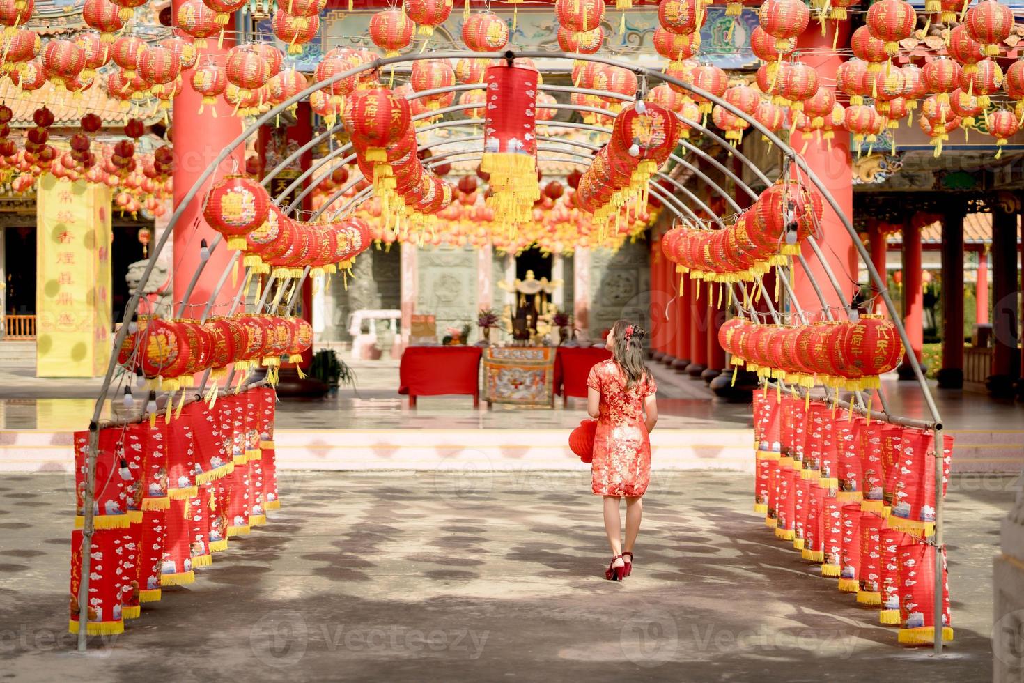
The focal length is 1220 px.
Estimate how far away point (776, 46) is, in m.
8.29
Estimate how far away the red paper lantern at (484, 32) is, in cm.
799.2
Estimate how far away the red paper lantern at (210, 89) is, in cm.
907.8
